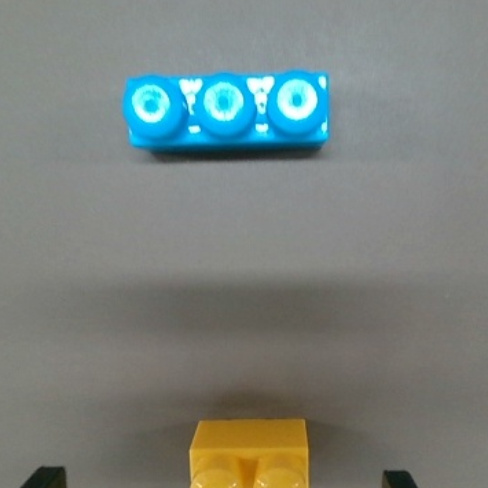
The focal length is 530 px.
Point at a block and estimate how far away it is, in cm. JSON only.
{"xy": [242, 459], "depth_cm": 27.8}
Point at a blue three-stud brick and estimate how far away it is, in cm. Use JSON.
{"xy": [217, 112], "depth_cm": 23.3}
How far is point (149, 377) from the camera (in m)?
0.307
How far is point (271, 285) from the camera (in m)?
0.296
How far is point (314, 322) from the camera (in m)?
0.299
